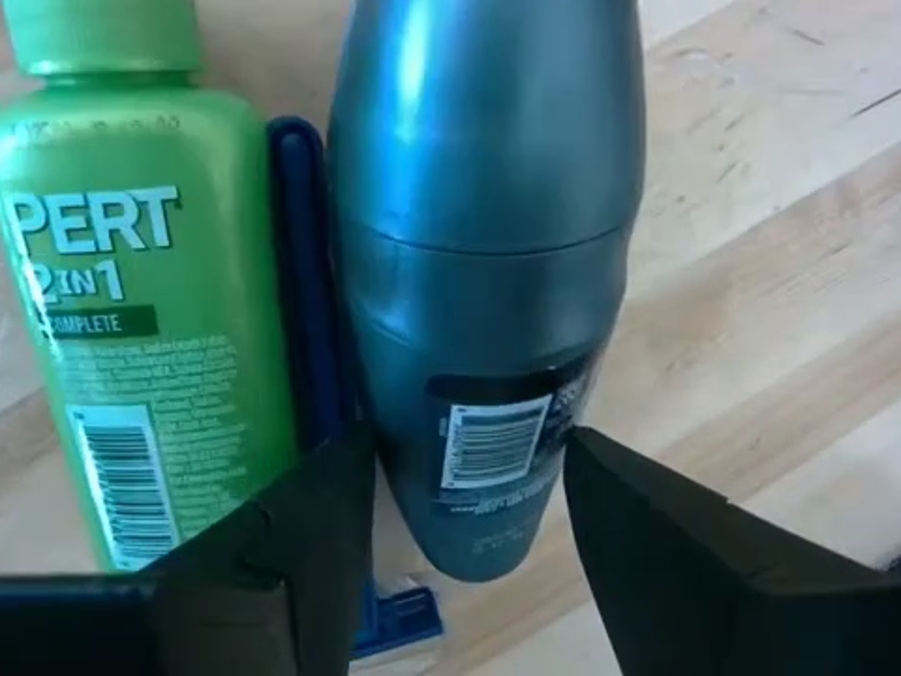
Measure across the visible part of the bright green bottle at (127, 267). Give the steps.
Actual size ≈ 3.5 cm
Endpoints: (21, 300), (269, 225)
Size in pixels = √((269 − 21)² + (300 − 225)²) = 259 px
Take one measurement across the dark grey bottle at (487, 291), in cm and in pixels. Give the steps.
Actual size ≈ 4.3 cm
Endpoints: (342, 291), (624, 291)
Size in pixels = 624 − 342 = 282 px
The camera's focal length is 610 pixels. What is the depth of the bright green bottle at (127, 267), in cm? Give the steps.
Distance from the camera = focal length × actual size / size in pixels = 610 × 3.5 / 259 = 8.2 cm
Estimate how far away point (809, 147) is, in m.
0.13
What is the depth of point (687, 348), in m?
0.14
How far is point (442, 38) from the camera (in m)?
0.07
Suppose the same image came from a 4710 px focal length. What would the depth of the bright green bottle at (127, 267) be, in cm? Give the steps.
Distance from the camera = focal length × actual size / size in pixels = 4710 × 3.5 / 259 = 63.6 cm
